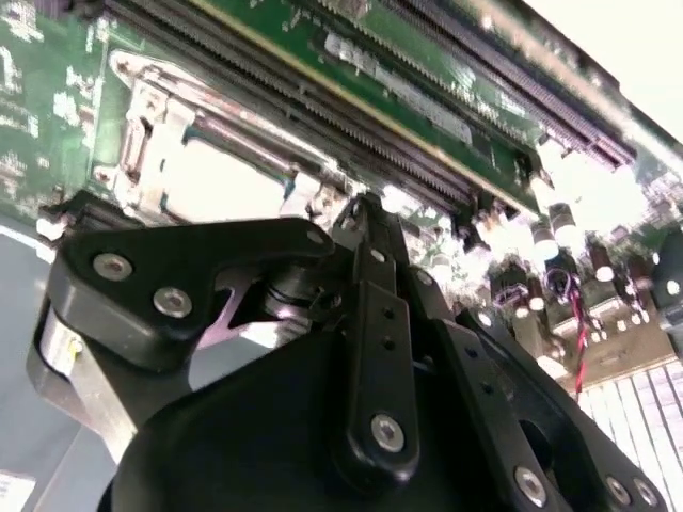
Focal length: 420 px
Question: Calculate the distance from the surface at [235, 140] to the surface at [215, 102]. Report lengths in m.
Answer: 0.014

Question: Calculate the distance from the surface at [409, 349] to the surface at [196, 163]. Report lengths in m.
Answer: 0.111

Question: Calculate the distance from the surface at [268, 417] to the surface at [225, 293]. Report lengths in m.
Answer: 0.040

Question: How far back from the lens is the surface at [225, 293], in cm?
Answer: 10.0

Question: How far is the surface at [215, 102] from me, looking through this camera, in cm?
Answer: 14.2

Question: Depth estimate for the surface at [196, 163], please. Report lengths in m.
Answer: 0.157

